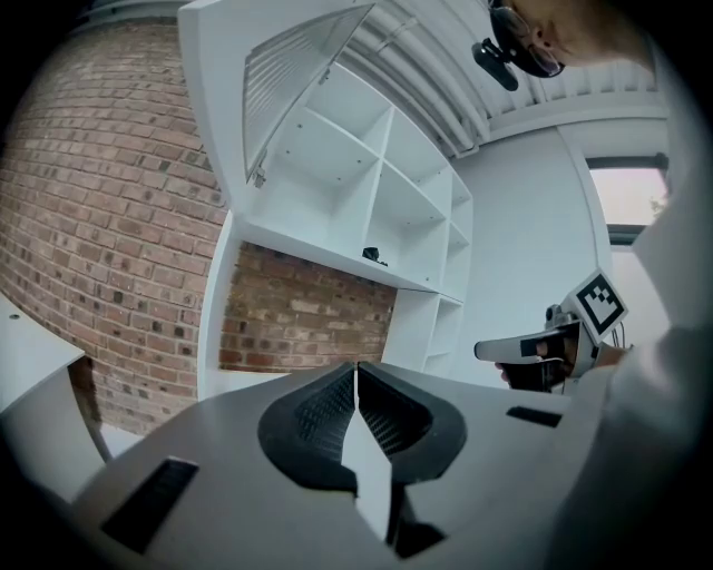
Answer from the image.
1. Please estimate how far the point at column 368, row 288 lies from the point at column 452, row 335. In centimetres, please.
52 cm
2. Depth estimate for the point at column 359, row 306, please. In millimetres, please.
809 mm
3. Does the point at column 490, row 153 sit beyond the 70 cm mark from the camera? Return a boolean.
True
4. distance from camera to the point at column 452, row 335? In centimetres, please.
79 cm
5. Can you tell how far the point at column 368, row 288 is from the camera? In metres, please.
0.83 m
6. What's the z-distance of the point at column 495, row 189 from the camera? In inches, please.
40 in
